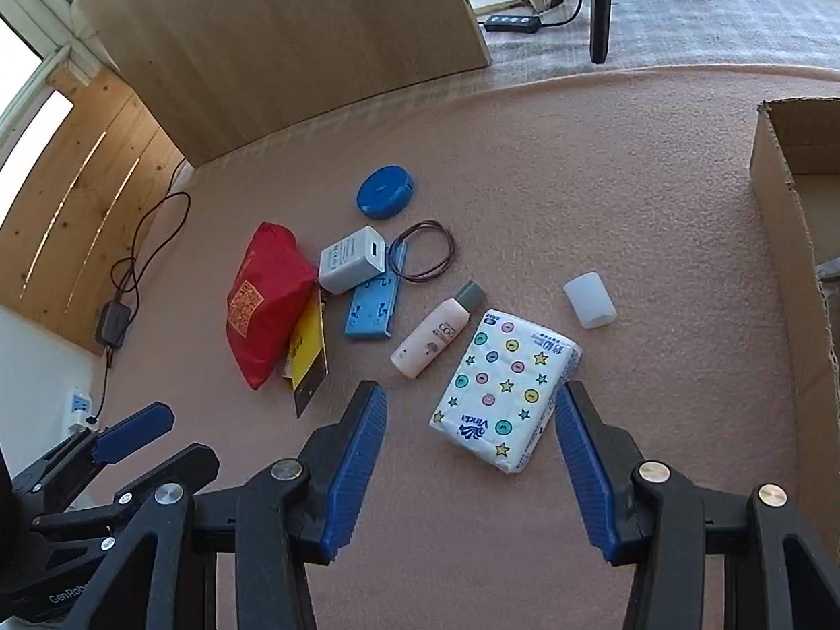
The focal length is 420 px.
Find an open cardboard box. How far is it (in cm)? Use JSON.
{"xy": [797, 288], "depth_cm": 15.9}
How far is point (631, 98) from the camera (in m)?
0.293
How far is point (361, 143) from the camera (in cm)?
40.1
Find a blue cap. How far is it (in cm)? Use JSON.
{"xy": [385, 193], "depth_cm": 32.8}
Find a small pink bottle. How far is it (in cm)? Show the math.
Pixel: (434, 339)
Opposite edges: (398, 369), (480, 287)
Span in pixels = sqrt((480 - 398)^2 + (369 - 287)^2) = 116 px
Actual span: about 7.0 cm
Depth = focal length * actual span / span in pixels = 420 * 7.0 / 116 = 25.3 cm
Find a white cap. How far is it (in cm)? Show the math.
Pixel: (590, 300)
Opposite edges: (578, 276), (602, 326)
Span in pixels = sqrt((602 - 578)^2 + (326 - 276)^2) = 55 px
Actual span: about 3.2 cm
Depth = focal length * actual span / span in pixels = 420 * 3.2 / 55 = 24.4 cm
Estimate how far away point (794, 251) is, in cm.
15.8
